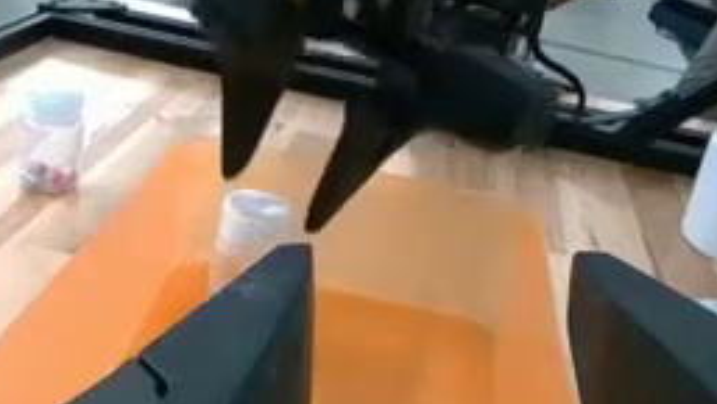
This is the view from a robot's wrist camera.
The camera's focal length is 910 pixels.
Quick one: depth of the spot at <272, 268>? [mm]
101 millimetres or so.
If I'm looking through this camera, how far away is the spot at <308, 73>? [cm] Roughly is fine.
It's about 78 centimetres away.
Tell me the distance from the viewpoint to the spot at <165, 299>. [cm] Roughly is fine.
That's 45 centimetres.
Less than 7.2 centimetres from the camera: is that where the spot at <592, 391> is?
No.
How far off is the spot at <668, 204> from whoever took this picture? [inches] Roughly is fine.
Its depth is about 27 inches.
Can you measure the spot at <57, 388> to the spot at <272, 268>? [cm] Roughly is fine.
About 26 centimetres apart.
